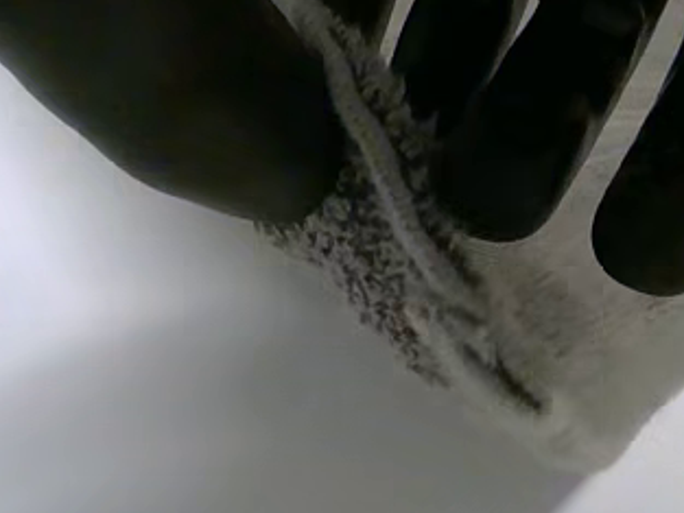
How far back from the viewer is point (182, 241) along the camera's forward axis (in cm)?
23.0

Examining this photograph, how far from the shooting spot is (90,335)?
209 mm

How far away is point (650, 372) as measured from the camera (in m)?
0.265

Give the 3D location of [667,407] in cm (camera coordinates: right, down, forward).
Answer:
(10.2, 4.7, 26.4)

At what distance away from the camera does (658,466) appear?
25.2 centimetres

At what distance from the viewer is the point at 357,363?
228mm

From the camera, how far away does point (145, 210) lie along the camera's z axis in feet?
0.756

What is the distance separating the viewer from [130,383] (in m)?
0.206

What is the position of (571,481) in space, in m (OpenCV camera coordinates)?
(0.065, 0.063, 0.237)

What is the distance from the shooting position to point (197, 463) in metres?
0.201

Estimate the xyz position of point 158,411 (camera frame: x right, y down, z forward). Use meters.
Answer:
(-0.043, 0.037, 0.204)

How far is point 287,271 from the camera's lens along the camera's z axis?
23.6 cm
